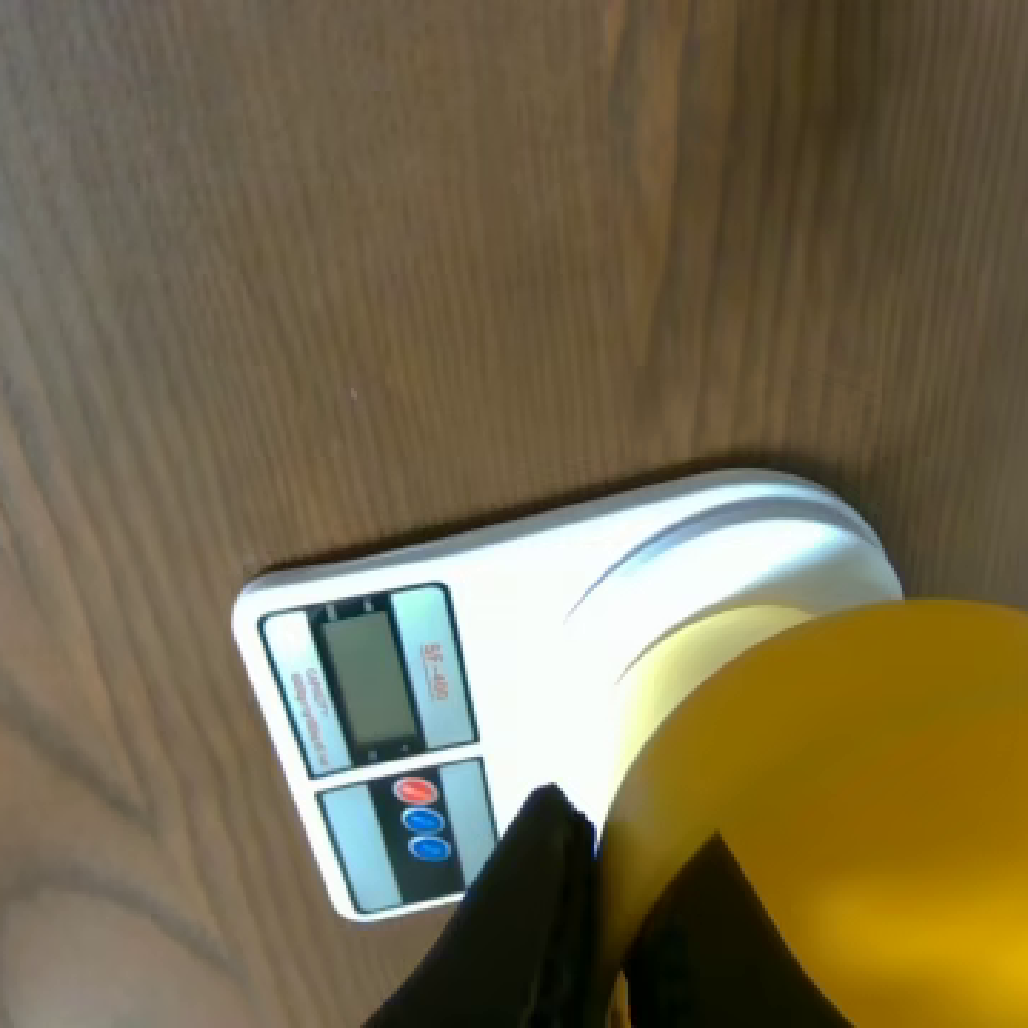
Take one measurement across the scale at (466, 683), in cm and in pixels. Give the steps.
Actual size ≈ 20.8 cm
Edge pixels: (283, 764), (884, 556)
Apparent size = √((884 − 283)² + (764 − 556)²) = 636 px
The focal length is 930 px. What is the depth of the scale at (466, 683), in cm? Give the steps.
Depth = focal length × actual size ÷ apparent size = 930 × 20.8 ÷ 636 = 30.4 cm
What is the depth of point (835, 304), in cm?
30.1
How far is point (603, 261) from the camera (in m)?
0.264
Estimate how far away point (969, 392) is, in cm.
34.1
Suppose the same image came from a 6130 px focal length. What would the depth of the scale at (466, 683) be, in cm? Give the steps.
Depth = focal length × actual size ÷ apparent size = 6130 × 20.8 ÷ 636 = 200.5 cm
